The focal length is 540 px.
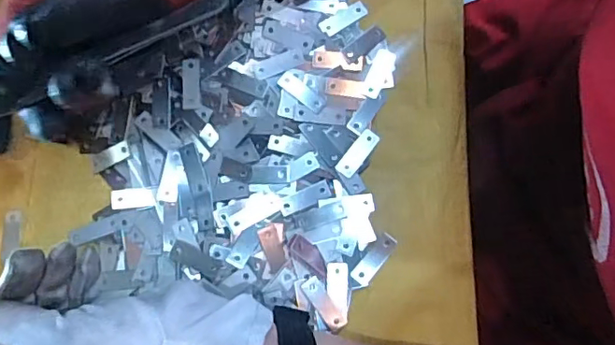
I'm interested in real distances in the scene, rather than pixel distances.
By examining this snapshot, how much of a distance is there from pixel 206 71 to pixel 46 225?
0.15 m

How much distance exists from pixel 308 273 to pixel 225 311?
86mm

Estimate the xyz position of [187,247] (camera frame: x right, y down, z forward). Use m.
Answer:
(-0.076, 0.047, 0.344)

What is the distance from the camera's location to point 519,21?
47.4cm

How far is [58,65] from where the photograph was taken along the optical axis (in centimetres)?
31.4

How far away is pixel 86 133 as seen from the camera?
37.2 centimetres

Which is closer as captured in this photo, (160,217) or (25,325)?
(25,325)

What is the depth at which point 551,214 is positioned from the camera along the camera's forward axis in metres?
0.45

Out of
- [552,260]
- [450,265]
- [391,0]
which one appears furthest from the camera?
[552,260]

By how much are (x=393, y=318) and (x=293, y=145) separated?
0.419 ft

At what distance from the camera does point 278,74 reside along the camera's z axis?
36.8 centimetres

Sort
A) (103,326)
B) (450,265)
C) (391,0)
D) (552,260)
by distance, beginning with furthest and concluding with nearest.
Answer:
(552,260) > (391,0) > (450,265) > (103,326)

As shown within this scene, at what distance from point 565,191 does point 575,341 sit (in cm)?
12.6

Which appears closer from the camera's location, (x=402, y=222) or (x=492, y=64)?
(x=402, y=222)

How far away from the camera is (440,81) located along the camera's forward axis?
36.6cm

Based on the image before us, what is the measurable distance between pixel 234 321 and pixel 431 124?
18.5 centimetres

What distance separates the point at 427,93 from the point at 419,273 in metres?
0.12

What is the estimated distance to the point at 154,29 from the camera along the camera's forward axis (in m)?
0.32

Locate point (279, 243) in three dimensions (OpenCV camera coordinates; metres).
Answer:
(-0.017, 0.045, 0.345)

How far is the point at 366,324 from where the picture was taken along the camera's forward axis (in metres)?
0.34

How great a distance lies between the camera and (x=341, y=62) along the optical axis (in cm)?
37.0

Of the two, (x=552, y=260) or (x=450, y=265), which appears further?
(x=552, y=260)

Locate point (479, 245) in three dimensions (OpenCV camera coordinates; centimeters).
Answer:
(14.8, 6.3, 45.9)
